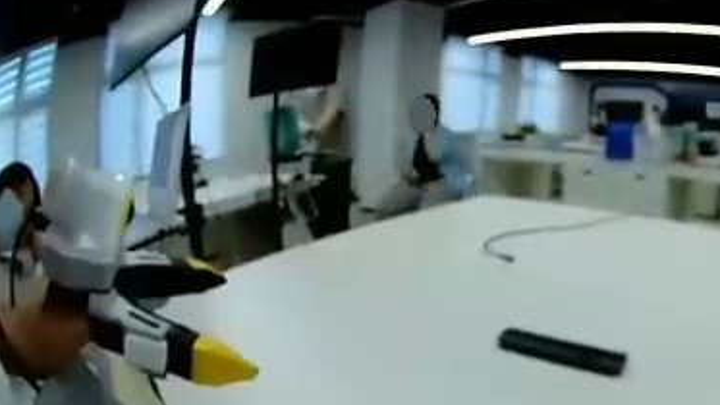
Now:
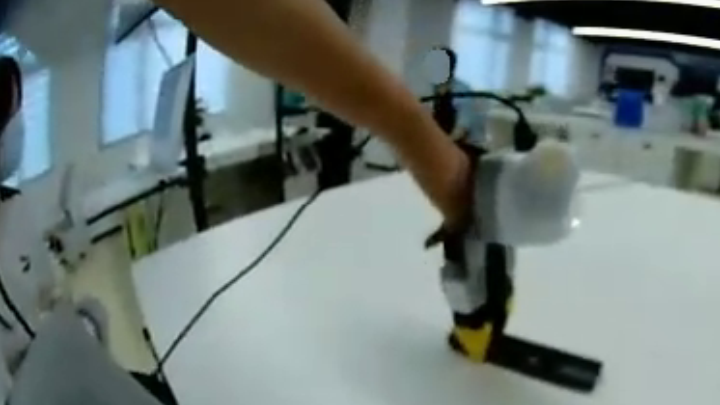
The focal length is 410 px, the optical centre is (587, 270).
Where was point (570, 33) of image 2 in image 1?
[558, 69]
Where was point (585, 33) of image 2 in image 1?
[573, 68]
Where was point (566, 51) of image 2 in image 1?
[555, 87]
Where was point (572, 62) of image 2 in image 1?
[561, 98]
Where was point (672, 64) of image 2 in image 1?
[660, 93]
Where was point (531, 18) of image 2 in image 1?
[519, 55]
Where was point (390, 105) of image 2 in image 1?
moved
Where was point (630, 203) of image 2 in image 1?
[624, 236]
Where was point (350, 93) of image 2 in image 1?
moved
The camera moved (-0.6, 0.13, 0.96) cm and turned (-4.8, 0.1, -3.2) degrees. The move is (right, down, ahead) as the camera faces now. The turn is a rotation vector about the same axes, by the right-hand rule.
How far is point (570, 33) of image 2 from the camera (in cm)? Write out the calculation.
In image 1: (558, 69)
Lens distortion: too large to triangulate
Depth by eye ≈ 505.6 cm
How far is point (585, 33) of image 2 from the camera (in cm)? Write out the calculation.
In image 1: (573, 68)
Lens distortion: too large to triangulate
Depth by eye ≈ 505.2 cm
